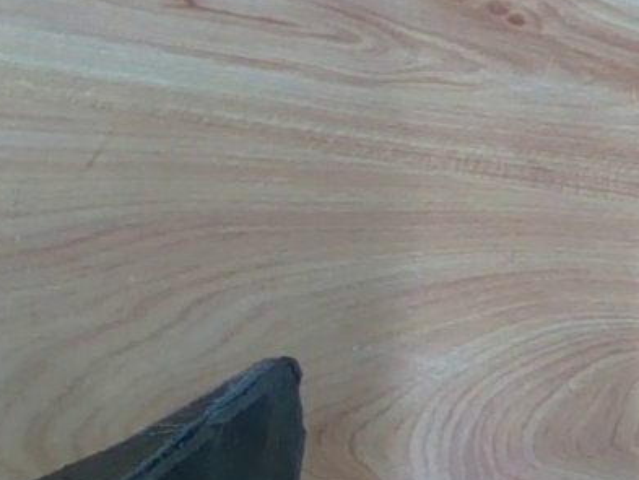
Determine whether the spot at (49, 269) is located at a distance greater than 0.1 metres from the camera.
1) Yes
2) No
1) Yes
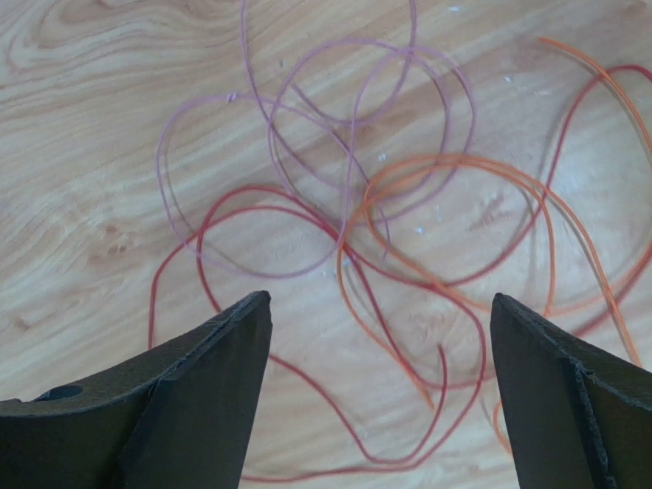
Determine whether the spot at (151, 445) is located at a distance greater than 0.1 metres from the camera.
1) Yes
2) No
2) No
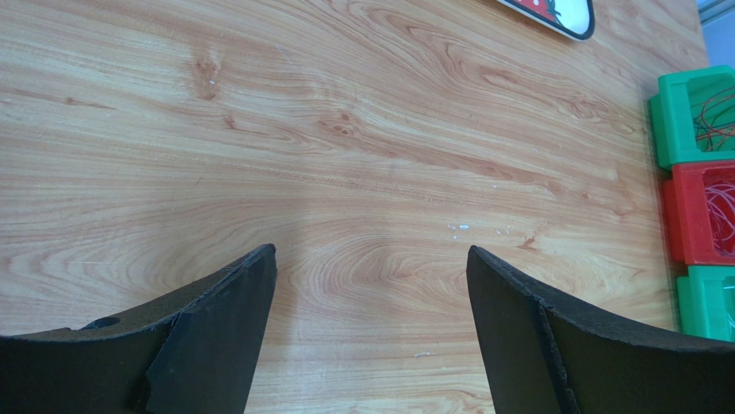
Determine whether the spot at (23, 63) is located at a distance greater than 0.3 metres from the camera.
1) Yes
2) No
2) No
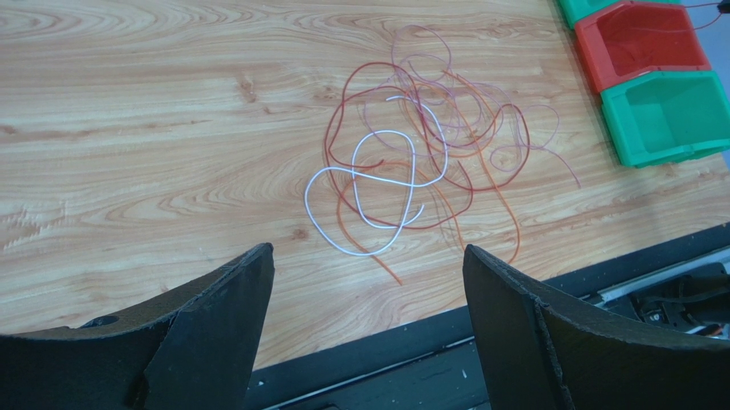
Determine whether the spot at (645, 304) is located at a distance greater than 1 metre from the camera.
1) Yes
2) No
2) No
